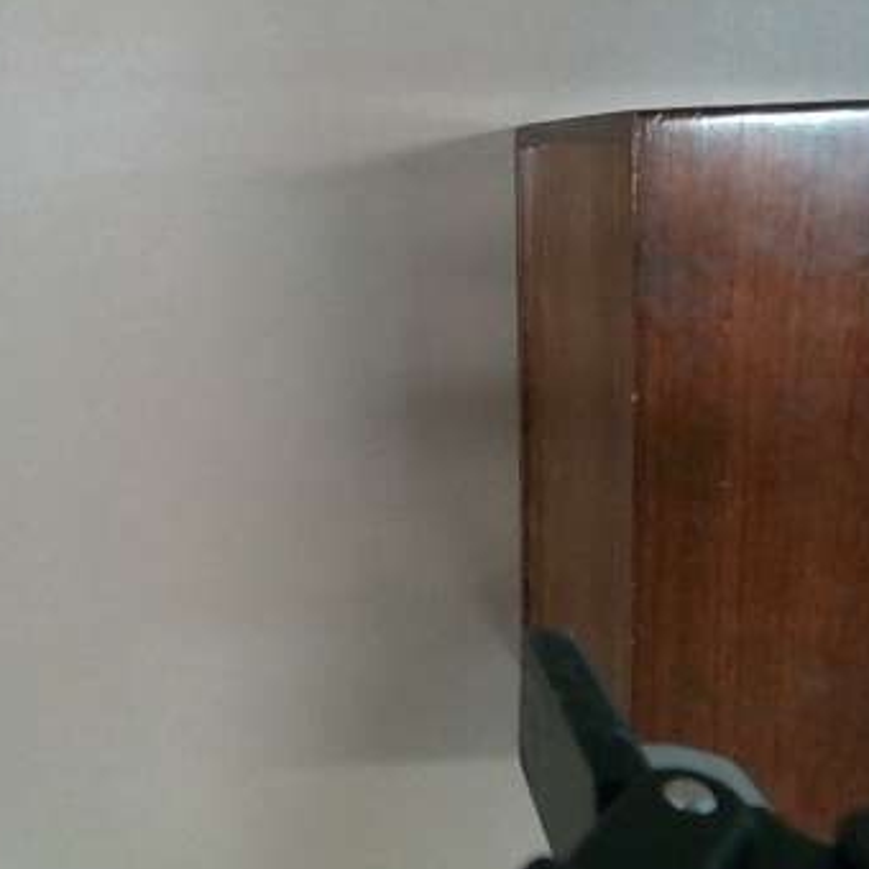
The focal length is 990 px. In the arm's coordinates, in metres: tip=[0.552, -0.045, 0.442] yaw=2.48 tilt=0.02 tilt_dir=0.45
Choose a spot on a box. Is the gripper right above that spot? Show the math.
Box: at (847, 504)
Where the gripper would land: (283, 329)
Error right in the image ~ 0.235 m
Error up in the image ~ -0.050 m
Image right, in the arm's axes = (cos(yaw), sin(yaw)) = (cos(2.48), sin(2.48)) = (-0.789, 0.614)
Image up, in the arm's axes = (-sin(yaw), cos(yaw)) = (-0.614, -0.789)
Move = error right * image right + error up * image up = 0.235 * (-0.789, 0.614) + (-0.050) * (-0.614, -0.789) = (-0.155, 0.184) m
Target = tip + move = (0.552, -0.045) + (-0.155, 0.184) = (0.397, 0.139) m
Distance to move = sqrt((-0.155)**2 + 0.184**2) = 0.241 m
Lined up (within 0.02 m)? 0.241 >= 0.02, so no
